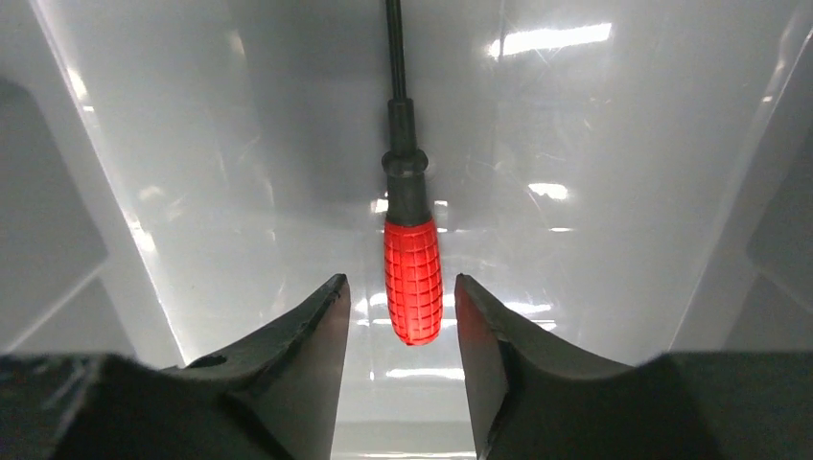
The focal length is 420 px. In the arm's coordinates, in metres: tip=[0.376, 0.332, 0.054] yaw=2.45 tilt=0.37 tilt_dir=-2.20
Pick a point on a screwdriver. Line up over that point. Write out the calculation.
Screwdriver: at (412, 278)
Where the gripper would land: (404, 267)
Error right in the image ≈ 0.002 m
Error up in the image ≈ -0.004 m
Image right, in the arm's axes = (cos(yaw), sin(yaw)) = (cos(2.45), sin(2.45)) = (-0.770, 0.638)
Image up, in the arm's axes = (-sin(yaw), cos(yaw)) = (-0.638, -0.770)
Move = error right * image right + error up * image up = 0.002 * (-0.770, 0.638) + (-0.004) * (-0.638, -0.770) = (0.001, 0.004) m
Target = tip + move = (0.376, 0.332) + (0.001, 0.004) = (0.377, 0.336) m
Distance to move = sqrt(0.001^2 + 0.004^2) = 0.004 m
Lined up before moving (within 0.02 m)? 0.004 < 0.02, so yes
